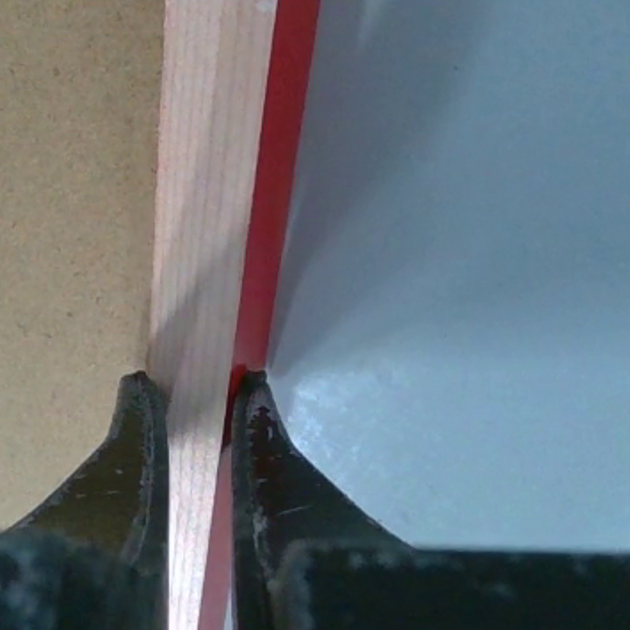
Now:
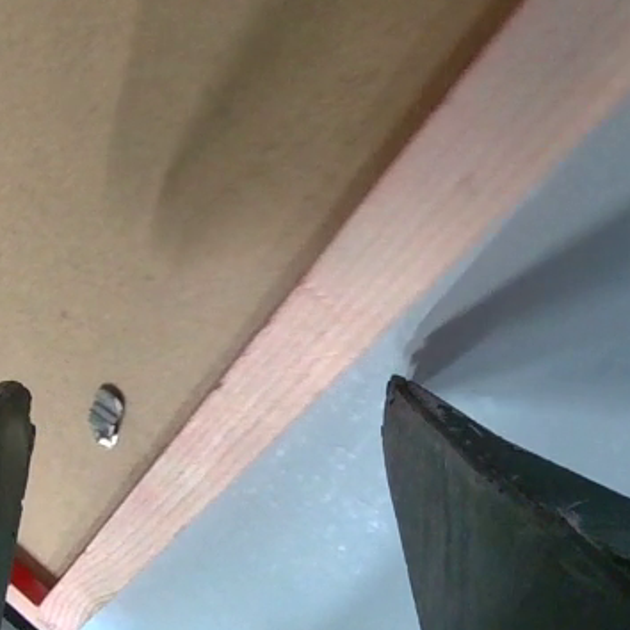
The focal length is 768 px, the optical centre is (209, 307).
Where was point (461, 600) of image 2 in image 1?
on the gripper
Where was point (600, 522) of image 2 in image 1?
on the gripper
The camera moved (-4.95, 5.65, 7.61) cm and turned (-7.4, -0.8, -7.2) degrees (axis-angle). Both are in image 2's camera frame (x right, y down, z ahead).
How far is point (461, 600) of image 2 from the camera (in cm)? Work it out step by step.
Match in image 1: it moves with the camera, so can't triangulate
Depth ~ 10.2 cm
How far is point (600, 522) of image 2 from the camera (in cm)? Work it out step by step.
Match in image 1: it moves with the camera, so can't triangulate
Depth ~ 7.9 cm
